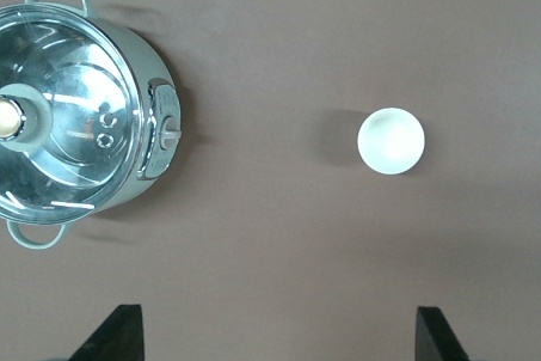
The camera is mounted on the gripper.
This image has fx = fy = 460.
Where along the depth axis is the pot located at 91,145, counting from the camera, in cm? Just the number.
Answer: 59.0
How wide is the white cup located at 391,136, for grasping purposes, in cm? Just the number.
Answer: 7.8
I want to know how far the white cup located at 391,136 is from the camera. Use cm. Just the number.
Answer: 55.4
